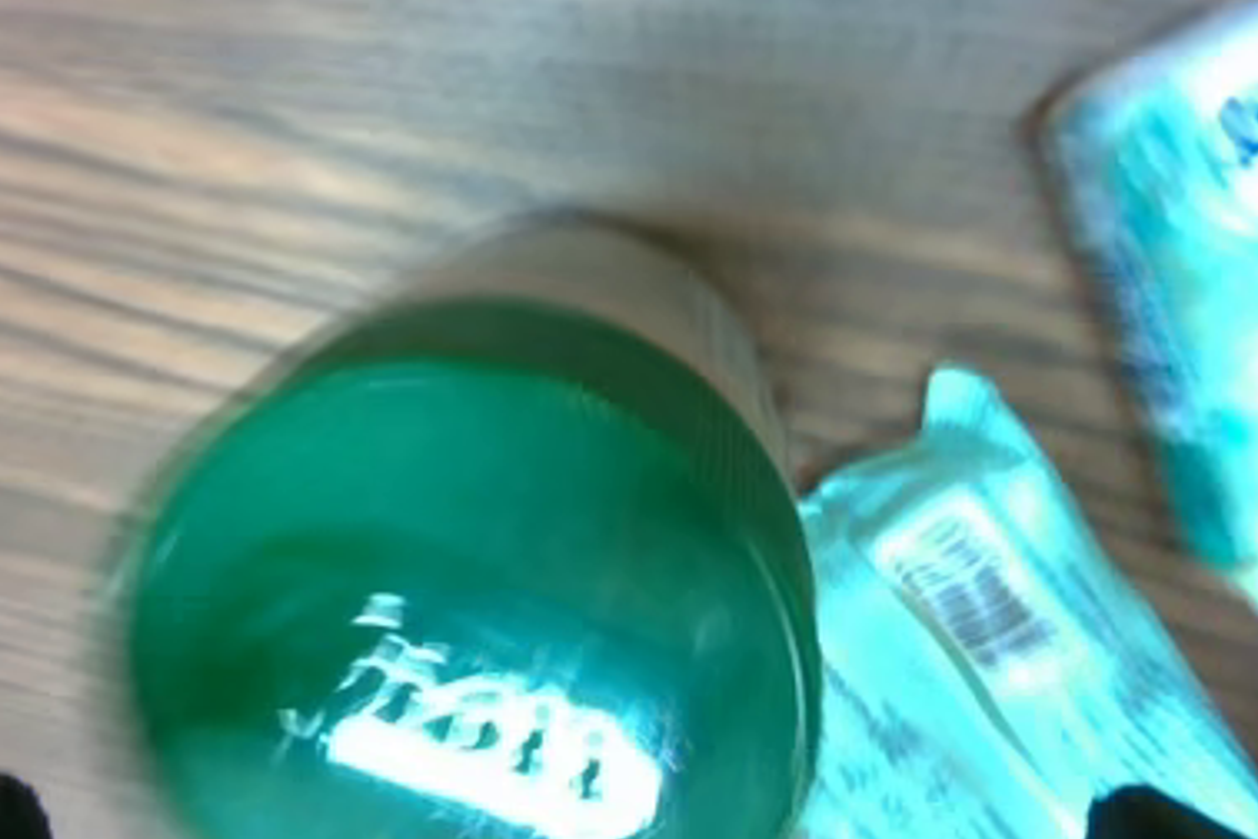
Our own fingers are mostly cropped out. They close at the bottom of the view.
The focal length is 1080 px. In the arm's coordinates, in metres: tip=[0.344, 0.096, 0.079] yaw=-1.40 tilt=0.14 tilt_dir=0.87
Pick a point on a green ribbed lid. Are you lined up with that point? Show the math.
Green ribbed lid: at (474, 654)
Where the gripper would land: (573, 817)
Error right in the picture ≈ -0.008 m
Error up in the picture ≈ 0.016 m
Picture right, in the arm's axes = (cos(yaw), sin(yaw)) = (cos(-1.40), sin(-1.40)) = (0.170, -0.985)
Picture up, in the arm's axes = (-sin(yaw), cos(yaw)) = (0.985, 0.170)
Move = error right × picture right + error up × picture up = -0.008 × (0.170, -0.985) + 0.016 × (0.985, 0.170) = (0.014, 0.011) m
Goal = tip + move = (0.344, 0.096) + (0.014, 0.011) = (0.358, 0.107) m
Length of the move = √(0.014² + 0.011²) = 0.018 m
Lined up (within 0.02 m)? 0.018 < 0.02, so yes
